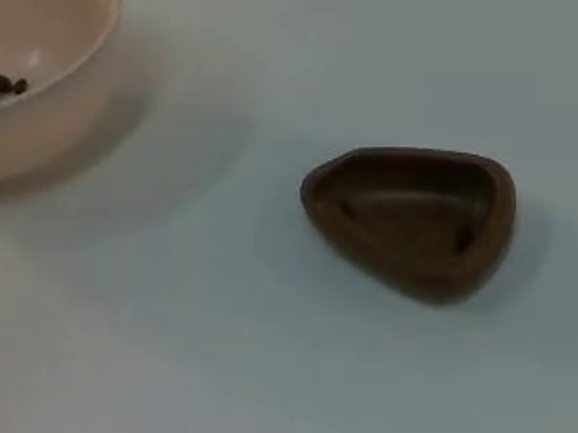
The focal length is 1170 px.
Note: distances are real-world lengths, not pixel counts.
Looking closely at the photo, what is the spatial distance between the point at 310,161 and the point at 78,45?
13.2cm

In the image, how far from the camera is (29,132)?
0.518 metres

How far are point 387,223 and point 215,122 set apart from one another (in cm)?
11.6

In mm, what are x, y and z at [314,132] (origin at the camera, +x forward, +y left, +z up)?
(574, -12, 41)

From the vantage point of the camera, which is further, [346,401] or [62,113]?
[62,113]

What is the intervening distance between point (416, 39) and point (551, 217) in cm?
14.2

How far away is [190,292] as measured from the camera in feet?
1.675

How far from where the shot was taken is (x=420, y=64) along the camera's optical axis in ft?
1.979

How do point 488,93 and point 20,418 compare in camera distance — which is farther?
point 488,93

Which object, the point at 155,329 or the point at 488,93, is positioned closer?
the point at 155,329

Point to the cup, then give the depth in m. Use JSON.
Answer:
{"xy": [412, 223], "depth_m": 0.512}

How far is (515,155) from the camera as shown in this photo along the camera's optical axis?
1.808ft

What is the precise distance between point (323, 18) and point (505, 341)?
0.234 meters

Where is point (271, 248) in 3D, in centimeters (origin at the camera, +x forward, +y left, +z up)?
(52.4, 0.8, -1.4)

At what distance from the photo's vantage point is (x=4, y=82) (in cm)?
60.8

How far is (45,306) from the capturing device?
51.2 centimetres

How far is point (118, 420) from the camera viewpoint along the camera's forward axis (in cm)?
46.7

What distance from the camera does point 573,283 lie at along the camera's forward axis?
0.495m
